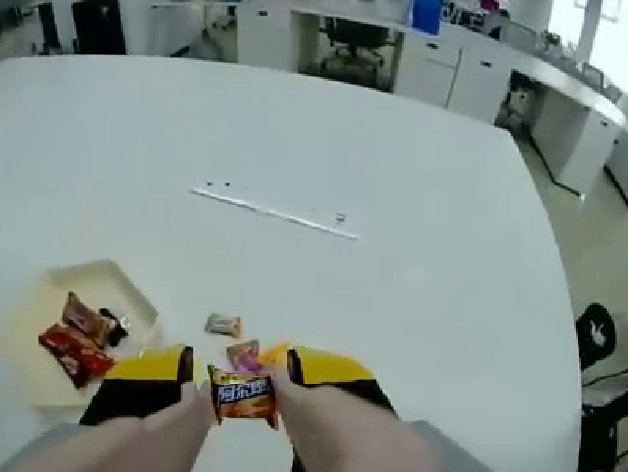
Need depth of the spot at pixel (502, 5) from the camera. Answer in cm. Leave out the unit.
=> 344.2
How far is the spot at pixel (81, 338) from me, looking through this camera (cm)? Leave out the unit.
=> 30.5
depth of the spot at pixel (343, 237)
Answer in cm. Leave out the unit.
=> 51.6
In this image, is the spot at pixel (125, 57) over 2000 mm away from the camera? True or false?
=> false
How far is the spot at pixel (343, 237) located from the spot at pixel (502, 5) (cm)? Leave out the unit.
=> 510.5
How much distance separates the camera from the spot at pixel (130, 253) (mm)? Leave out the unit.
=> 430
